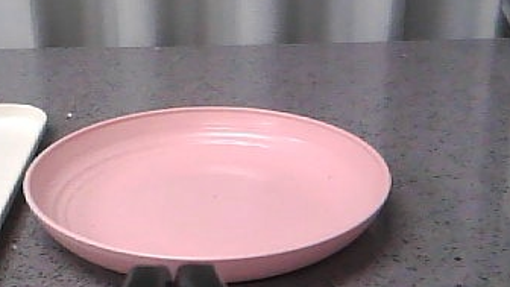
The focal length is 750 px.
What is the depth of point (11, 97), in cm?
62.5
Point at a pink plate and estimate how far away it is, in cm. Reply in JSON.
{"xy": [257, 193], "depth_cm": 42.4}
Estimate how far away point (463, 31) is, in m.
0.79
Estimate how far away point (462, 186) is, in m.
0.44
